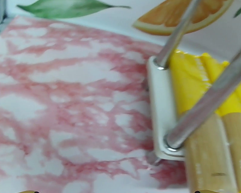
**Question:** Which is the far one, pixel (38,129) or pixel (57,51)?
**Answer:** Checking pixel (38,129) against pixel (57,51), the farther from the camera turns out to be pixel (57,51).

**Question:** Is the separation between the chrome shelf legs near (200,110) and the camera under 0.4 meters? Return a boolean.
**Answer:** true

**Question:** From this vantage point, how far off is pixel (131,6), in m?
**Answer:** From where the picture was taken, pixel (131,6) is about 0.490 meters away.

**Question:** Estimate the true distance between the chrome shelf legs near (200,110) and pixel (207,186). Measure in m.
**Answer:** The chrome shelf legs near (200,110) and pixel (207,186) are 0.090 meters apart.

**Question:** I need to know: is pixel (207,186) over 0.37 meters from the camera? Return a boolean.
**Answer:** false

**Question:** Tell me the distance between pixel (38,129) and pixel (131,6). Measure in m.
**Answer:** The segment joining pixel (38,129) and pixel (131,6) has a length of 0.381 meters.

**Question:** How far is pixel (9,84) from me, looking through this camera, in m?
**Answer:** In camera coordinates, pixel (9,84) has a depth of 0.325 meters.

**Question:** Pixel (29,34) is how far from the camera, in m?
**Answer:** The range from the camera to pixel (29,34) is 0.426 meters.

